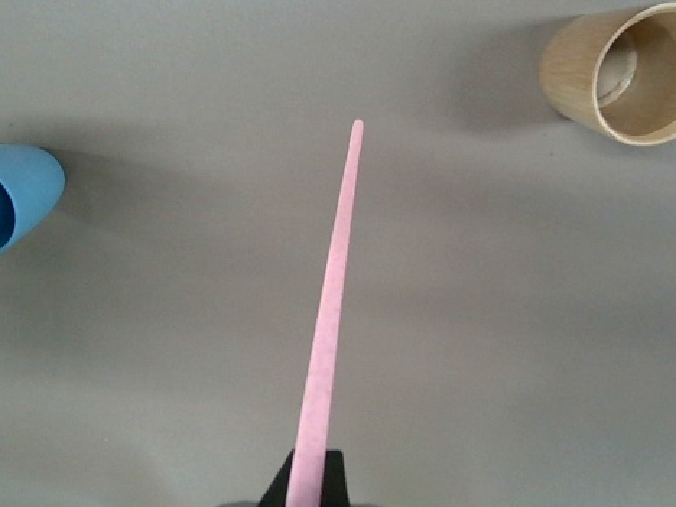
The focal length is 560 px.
How far away from the viewer does pixel 445,150 sit? Use mm.
487 millimetres

Relative to the camera, is pixel 59,413 farther off than pixel 665,9?
yep

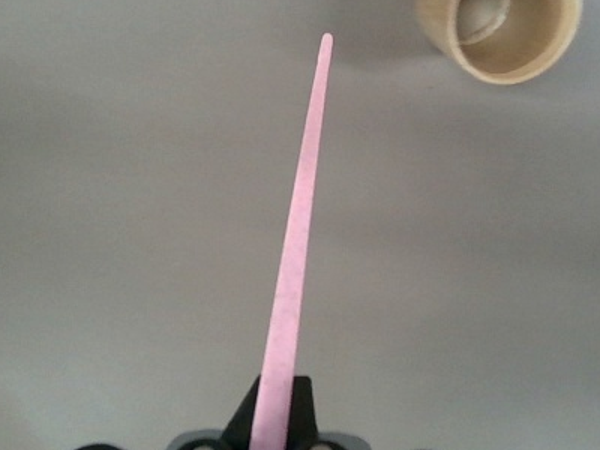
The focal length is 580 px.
How far away from the viewer does pixel 468,27 sit? Use mm.
455 millimetres

Relative to the camera, is pixel 417,317 farther off than pixel 68,29?
yep

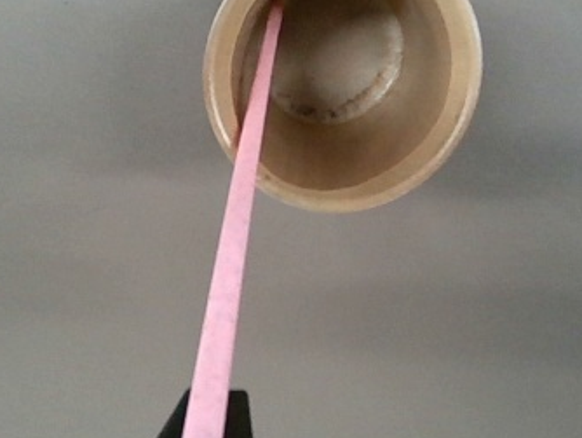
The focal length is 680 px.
How far away from the viewer does pixel 147,395 sit? Use mm.
369 millimetres

Relative to the camera, is pixel 396,44 farther off than pixel 471,86?
yep

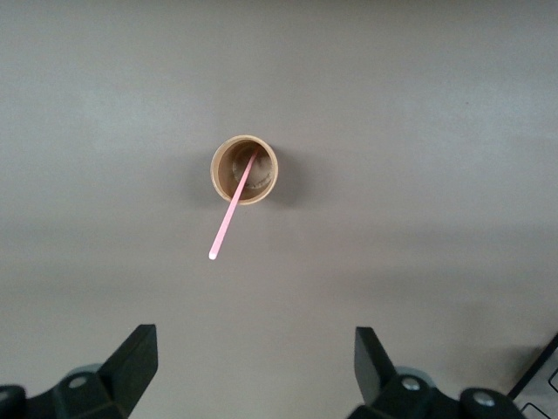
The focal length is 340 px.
How far away from the viewer does pixel 511,76 sit? Use mm.
499 millimetres

